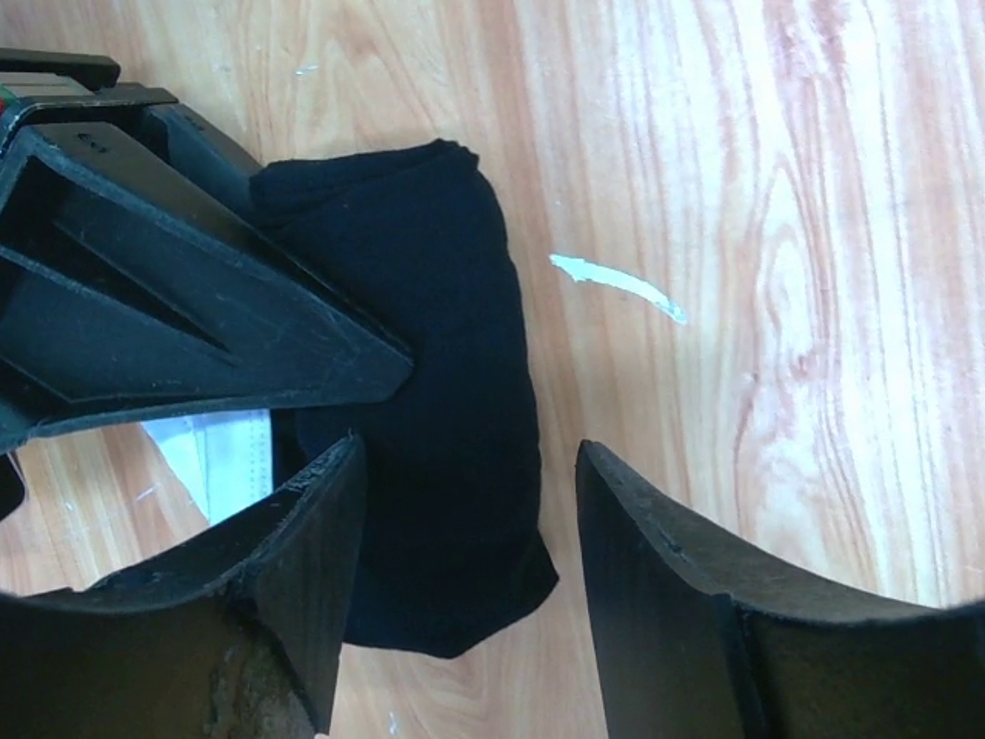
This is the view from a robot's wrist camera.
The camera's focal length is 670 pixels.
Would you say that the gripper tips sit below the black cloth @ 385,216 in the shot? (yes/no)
yes
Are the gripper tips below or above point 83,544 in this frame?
above
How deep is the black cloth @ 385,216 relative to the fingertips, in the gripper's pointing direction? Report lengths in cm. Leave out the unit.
3.4
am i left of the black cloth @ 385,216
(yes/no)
no
